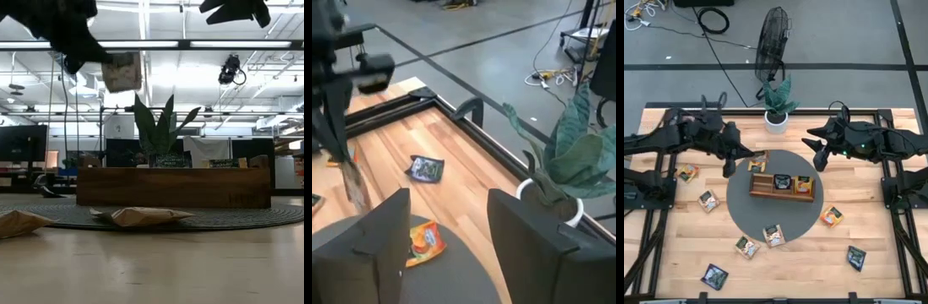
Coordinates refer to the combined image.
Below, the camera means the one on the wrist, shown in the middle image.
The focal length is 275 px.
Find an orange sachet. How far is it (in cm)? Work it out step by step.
Pixel: (424, 240)
Endpoints: (414, 226), (428, 260)
Apparent size = sqrt((428 - 414)^2 + (260 - 226)^2) = 37 px
Actual size: about 6.2 cm
Distance from the camera = focal length * actual size / apparent size = 275 * 6.2 / 37 = 46.1 cm
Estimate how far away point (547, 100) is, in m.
2.267
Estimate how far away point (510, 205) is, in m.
0.088
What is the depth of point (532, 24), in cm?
359.7
